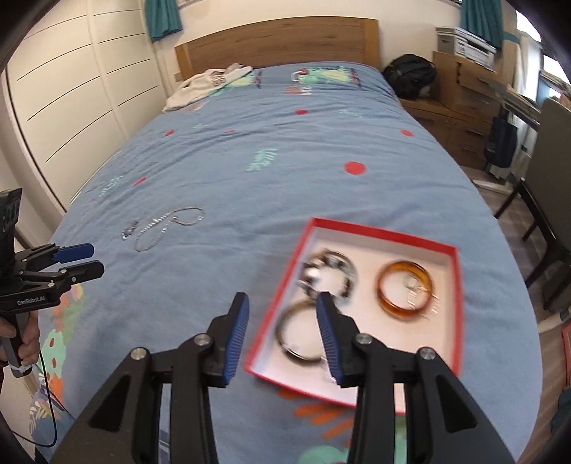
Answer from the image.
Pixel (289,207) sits 35.1 cm from the camera.
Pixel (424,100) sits 105.0 cm from the camera.
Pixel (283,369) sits 20.1 cm from the camera.
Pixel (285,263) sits 28.3 cm from the camera.
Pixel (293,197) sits 36.7 cm from the camera.
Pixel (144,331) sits 24.1 cm from the camera.
